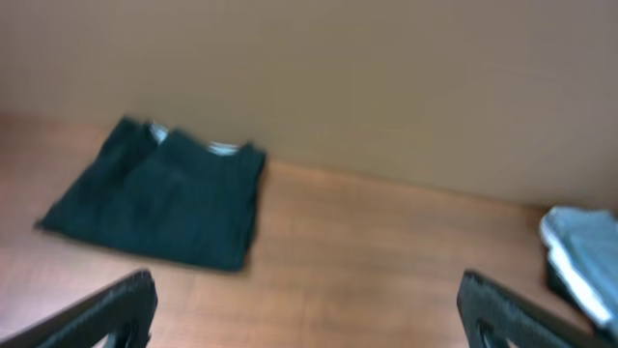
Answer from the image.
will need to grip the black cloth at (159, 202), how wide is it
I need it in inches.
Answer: 10.7 in
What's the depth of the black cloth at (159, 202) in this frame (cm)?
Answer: 49.3 cm
